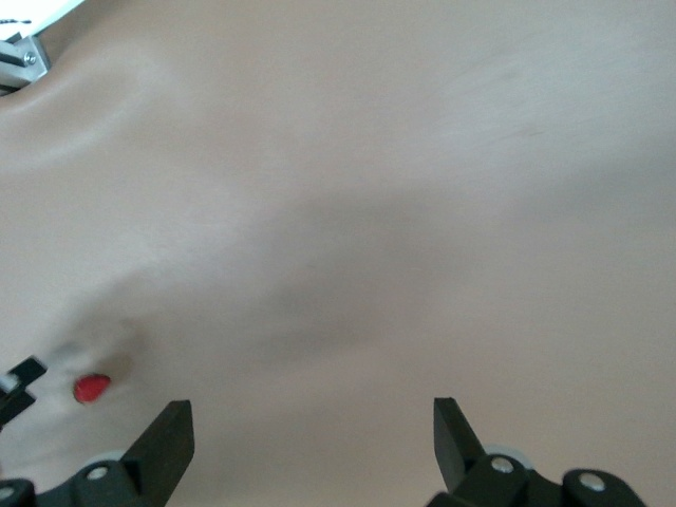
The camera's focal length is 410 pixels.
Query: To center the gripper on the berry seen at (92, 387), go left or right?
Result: Left
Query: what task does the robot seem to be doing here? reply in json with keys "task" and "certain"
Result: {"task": "possibly reaching for or placing a small object on a plain surface", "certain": false}
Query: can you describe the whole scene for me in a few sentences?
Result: it's a view over a mostly empty, pale beige surface with soft shadows and some faint shine. a small red object sits toward the lower left, and black gripper parts stick in along the bottom edge. there's also a bit of another dark part at the left edge and some metal hardware in the top left corner.
